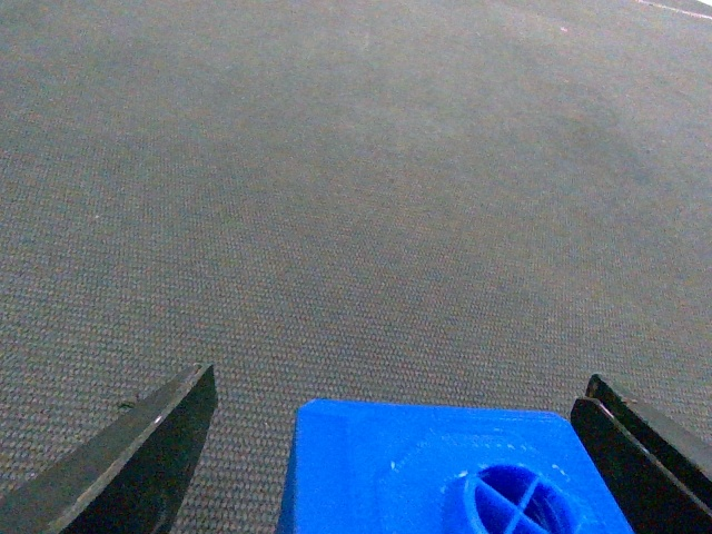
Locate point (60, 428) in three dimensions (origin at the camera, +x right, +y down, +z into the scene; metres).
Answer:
(-0.079, 0.039, 0.114)

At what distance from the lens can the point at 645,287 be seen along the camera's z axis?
211mm

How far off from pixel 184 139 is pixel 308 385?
154mm

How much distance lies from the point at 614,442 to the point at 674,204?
26.9 centimetres

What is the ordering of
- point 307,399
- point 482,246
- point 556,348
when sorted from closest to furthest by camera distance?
point 307,399, point 556,348, point 482,246

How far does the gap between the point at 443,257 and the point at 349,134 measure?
11.2cm

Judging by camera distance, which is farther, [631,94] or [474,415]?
[631,94]

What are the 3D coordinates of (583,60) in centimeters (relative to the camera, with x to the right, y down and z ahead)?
(27.2, -27.0, 54.1)

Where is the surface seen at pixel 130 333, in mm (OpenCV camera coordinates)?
(-73, 17, 138)

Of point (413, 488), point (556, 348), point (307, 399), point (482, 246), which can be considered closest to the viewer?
point (413, 488)

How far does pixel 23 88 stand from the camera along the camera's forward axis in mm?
228

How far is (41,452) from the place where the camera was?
0.11 meters

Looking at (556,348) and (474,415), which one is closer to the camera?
(474,415)

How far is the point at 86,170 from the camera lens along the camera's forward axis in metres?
0.19

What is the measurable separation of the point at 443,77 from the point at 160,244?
300 mm

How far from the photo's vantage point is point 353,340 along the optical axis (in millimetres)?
153

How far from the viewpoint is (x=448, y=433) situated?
0.241 feet

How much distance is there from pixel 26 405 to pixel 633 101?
0.54m

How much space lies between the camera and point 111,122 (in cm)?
22.1

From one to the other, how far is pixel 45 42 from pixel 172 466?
0.31 metres

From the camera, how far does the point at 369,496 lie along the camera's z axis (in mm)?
63

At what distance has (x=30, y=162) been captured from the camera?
0.19 m
